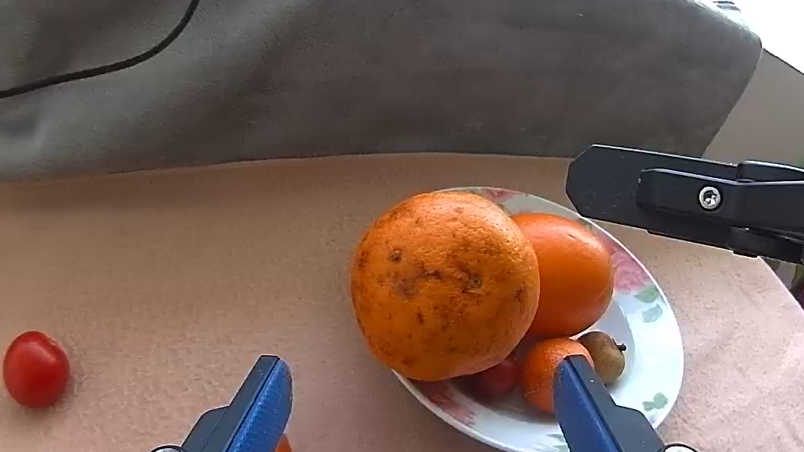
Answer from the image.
**To pass between the large speckled orange at (442, 273) and the cherry tomato at (34, 365) without going around either, which side of the large speckled orange at (442, 273) should the fingers skim past, left or right?**
left

**If arms enter from the left and right edges of the photo and the nearer arm always does the grasp, should the right arm take the cherry tomato at (34, 365)?**
no

